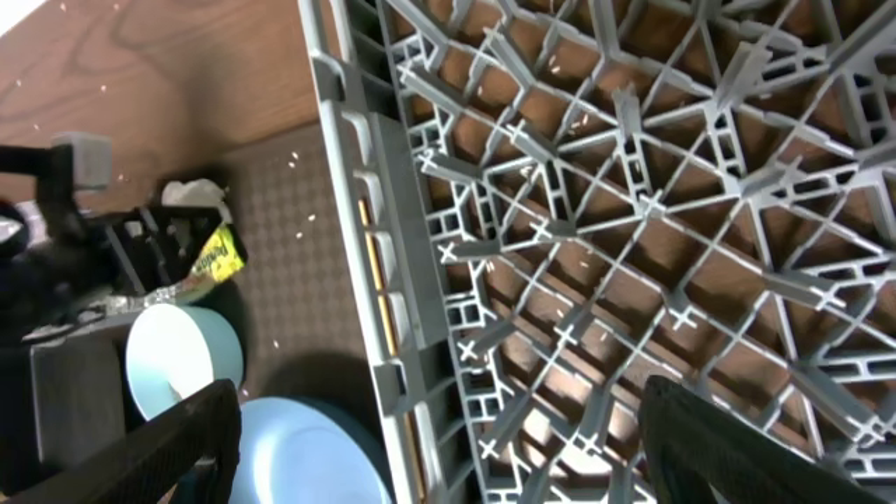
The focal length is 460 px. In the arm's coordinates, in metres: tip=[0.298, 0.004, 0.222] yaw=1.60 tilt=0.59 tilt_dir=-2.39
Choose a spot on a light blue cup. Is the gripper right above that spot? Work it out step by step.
Light blue cup: pixel (185, 352)
Spot straight below the gripper: (581, 304)
Offset right in the image ≈ -0.376 m
Offset up in the image ≈ -0.067 m
Image right, in the arm's axes = (cos(yaw), sin(yaw)) = (cos(1.60), sin(1.60)) = (-0.029, 1.000)
Image up, in the arm's axes = (-sin(yaw), cos(yaw)) = (-1.000, -0.029)
Move = offset right × image right + offset up × image up = -0.376 × (-0.029, 1.000) + (-0.067) × (-1.000, -0.029) = (0.078, -0.374) m
Goal = tip + move = (0.298, 0.004) + (0.078, -0.374) = (0.376, -0.370) m
Length of the move = √(0.078² + (-0.374)²) = 0.382 m
Lined up (within 0.02 m)? 0.382 ≥ 0.02, so no
